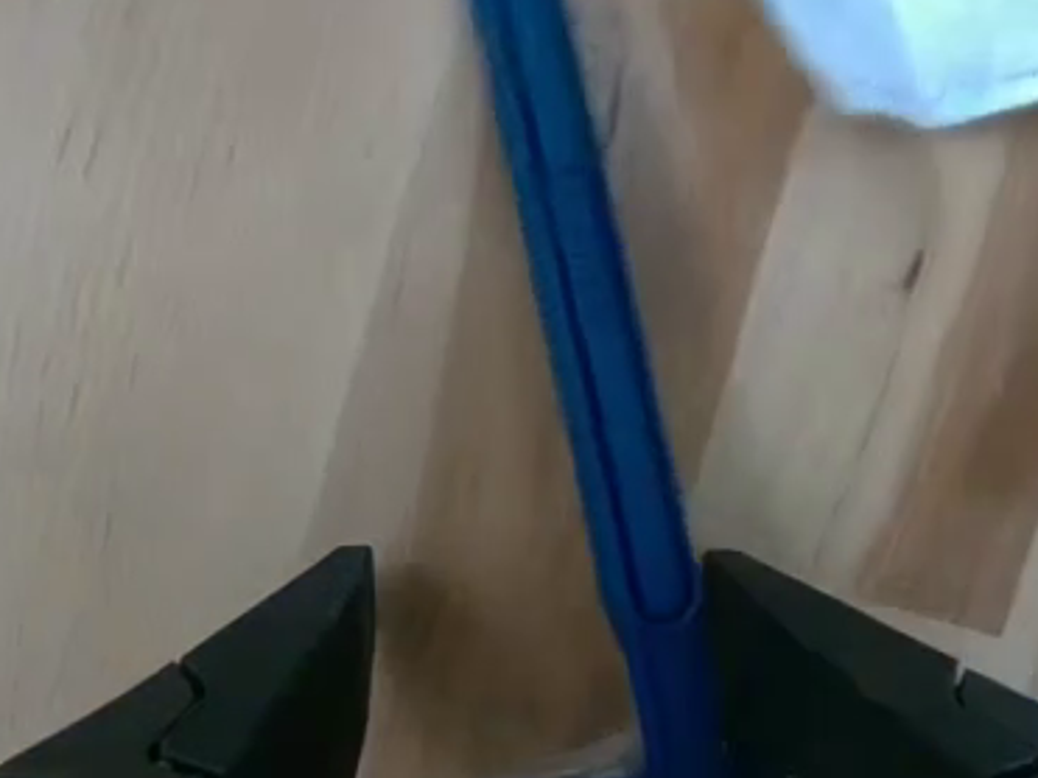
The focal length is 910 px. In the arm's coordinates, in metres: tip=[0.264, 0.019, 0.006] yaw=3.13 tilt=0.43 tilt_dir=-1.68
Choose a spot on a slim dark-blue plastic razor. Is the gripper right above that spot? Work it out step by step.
Slim dark-blue plastic razor: pixel (588, 415)
Where the gripper would land: (539, 605)
Error right in the image ≈ 0.005 m
Error up in the image ≈ 0.022 m
Image right, in the arm's axes = (cos(yaw), sin(yaw)) = (cos(3.13), sin(3.13)) = (-1.000, 0.012)
Image up, in the arm's axes = (-sin(yaw), cos(yaw)) = (-0.012, -1.000)
Move = error right × image right + error up × image up = 0.005 × (-1.000, 0.012) + 0.022 × (-0.012, -1.000) = (-0.005, -0.022) m
Target = tip + move = (0.264, 0.019) + (-0.005, -0.022) = (0.259, -0.003) m
Distance to move = √((-0.005)² + (-0.022)²) = 0.023 m
Lined up (within 0.02 m)? 0.023 ≥ 0.02, so no
